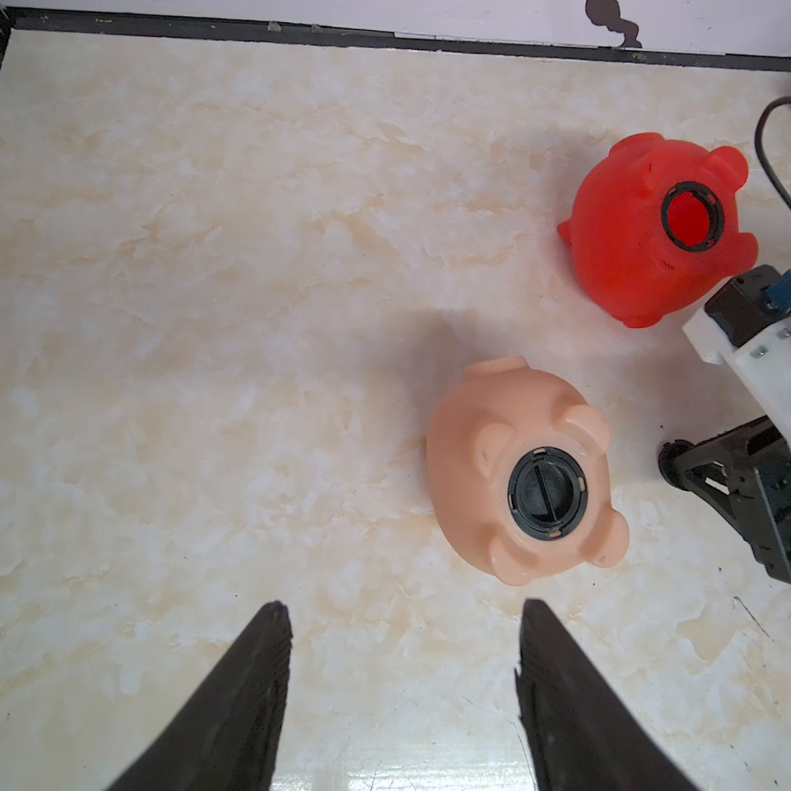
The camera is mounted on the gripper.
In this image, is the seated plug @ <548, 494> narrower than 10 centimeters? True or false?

true

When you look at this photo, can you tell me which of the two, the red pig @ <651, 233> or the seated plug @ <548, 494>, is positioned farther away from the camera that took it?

The red pig, it's more distant.

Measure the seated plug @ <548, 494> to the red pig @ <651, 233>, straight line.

approx 6.8 inches

